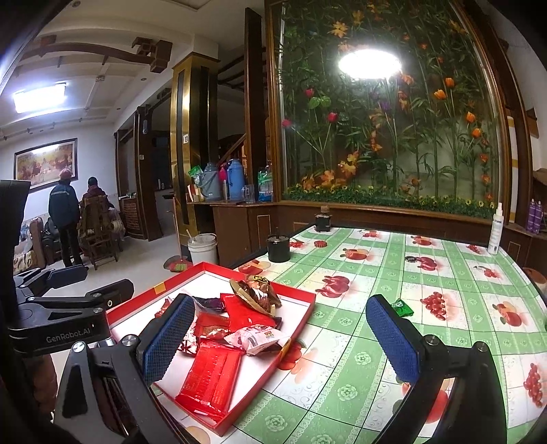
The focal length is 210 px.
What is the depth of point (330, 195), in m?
1.499
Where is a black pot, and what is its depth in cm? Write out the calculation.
Pixel: (279, 248)
Edges: (267, 248), (289, 246)
Apparent size = √((289 − 267)² + (248 − 246)²) = 22 px
Real size ≈ 5.7 cm
Depth = focal length × real size / apparent size = 210 × 5.7 / 22 = 54.4 cm
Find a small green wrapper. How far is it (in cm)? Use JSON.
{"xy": [402, 307], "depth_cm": 28.9}
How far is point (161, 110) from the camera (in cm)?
285.4
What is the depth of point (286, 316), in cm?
32.0
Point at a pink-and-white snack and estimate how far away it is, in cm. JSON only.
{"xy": [256, 338], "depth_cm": 21.1}
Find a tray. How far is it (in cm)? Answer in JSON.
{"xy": [301, 321], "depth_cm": 27.8}
